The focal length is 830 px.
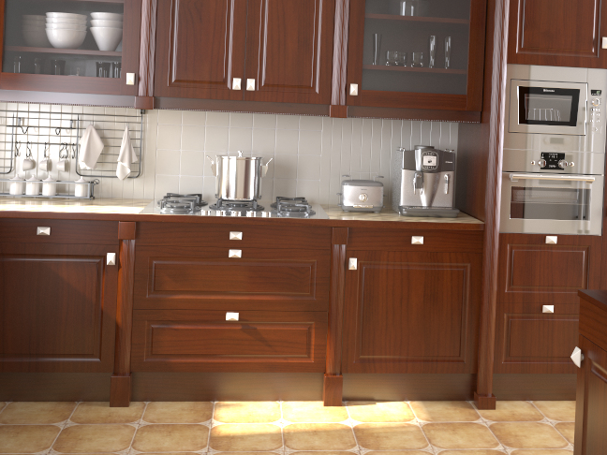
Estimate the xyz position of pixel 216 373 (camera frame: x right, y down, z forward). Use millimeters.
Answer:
(-370, 622, 3729)

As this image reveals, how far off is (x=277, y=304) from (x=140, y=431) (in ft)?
2.44

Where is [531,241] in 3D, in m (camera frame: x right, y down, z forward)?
(1.03, 0.06, 3.71)

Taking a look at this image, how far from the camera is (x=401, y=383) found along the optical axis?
379 cm

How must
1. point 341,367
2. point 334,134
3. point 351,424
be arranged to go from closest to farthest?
point 351,424, point 341,367, point 334,134

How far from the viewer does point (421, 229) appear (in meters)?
3.68

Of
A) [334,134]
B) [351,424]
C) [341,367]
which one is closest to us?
[351,424]

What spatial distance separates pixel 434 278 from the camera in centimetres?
371

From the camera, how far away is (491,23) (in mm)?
3621

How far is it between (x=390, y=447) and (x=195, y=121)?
1826 mm

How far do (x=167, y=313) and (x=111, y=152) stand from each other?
0.94m

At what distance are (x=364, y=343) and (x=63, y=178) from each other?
167 centimetres

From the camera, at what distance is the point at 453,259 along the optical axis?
3.70m

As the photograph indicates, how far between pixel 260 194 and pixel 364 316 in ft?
2.42

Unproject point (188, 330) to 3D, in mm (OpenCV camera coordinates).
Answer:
(-487, 435, 3672)

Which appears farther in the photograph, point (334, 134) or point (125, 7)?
point (334, 134)

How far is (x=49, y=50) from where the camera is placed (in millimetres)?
3595

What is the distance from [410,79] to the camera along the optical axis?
3703 millimetres

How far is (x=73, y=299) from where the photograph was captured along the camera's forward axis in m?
3.63

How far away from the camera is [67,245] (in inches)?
141

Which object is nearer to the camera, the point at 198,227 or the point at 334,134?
the point at 198,227

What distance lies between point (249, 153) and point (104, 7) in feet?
3.34
